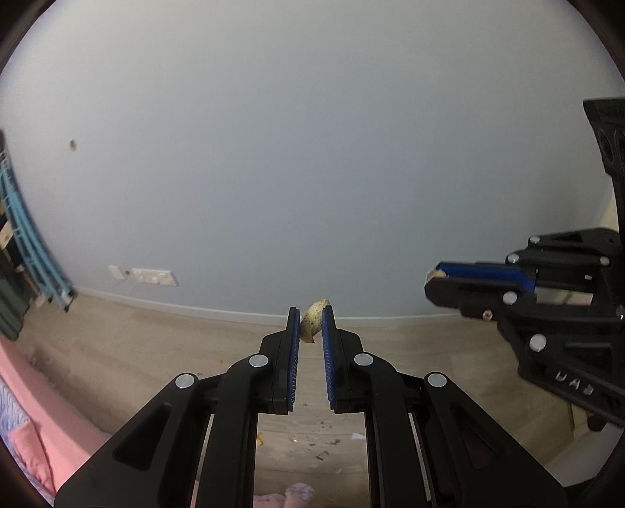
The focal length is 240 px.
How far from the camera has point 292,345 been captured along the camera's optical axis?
0.088m

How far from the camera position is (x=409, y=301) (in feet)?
3.082

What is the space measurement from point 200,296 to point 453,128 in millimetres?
1130

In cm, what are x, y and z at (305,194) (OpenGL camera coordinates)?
(-1.4, 16.3, -64.6)

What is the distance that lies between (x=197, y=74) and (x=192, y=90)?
0.047 m

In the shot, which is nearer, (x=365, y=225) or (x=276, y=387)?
(x=276, y=387)

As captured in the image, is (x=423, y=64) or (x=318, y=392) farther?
(x=318, y=392)

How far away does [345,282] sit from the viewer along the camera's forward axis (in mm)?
880

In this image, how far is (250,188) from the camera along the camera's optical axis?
0.640m

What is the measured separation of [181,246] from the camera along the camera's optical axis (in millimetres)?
795

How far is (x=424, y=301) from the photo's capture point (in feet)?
3.101

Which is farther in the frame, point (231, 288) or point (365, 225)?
point (231, 288)

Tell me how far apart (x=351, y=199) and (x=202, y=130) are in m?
0.451

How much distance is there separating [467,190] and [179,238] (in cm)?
96.8

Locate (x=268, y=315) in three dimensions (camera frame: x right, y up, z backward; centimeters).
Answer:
(-19.2, -28.2, -105.2)

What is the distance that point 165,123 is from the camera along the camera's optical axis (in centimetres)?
49.8

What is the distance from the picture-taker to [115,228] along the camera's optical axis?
74.6cm

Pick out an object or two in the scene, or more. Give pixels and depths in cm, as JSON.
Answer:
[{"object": "wood floor", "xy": [429, 351], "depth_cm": 91.0}, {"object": "yellowish speckled scrap", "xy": [312, 322], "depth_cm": 11.4}]
